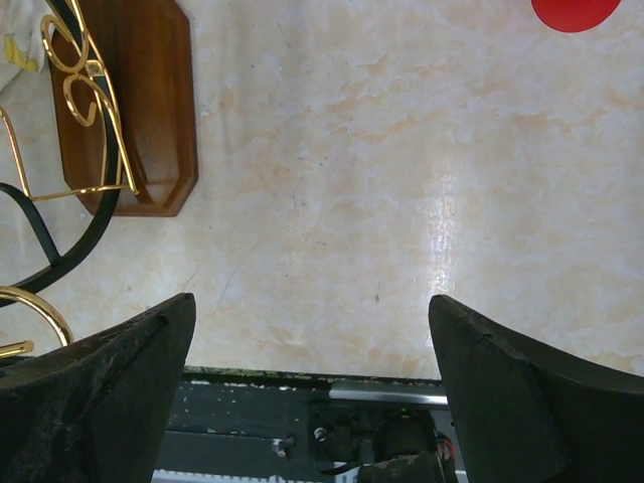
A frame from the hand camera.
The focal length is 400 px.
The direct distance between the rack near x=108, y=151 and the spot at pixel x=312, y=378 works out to 0.299 m.
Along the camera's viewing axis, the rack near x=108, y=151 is 0.359 m out.
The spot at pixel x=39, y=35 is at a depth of 0.358 m.
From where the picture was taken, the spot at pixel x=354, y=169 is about 0.369 m away.
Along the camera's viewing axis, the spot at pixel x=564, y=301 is 0.372 m out.
